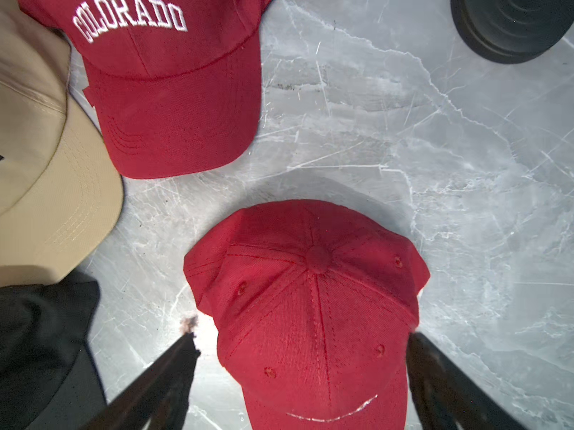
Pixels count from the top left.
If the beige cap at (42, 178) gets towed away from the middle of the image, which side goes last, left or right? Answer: Right
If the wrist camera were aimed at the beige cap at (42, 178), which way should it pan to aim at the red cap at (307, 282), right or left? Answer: Right
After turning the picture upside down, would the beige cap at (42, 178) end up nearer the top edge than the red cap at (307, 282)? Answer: No
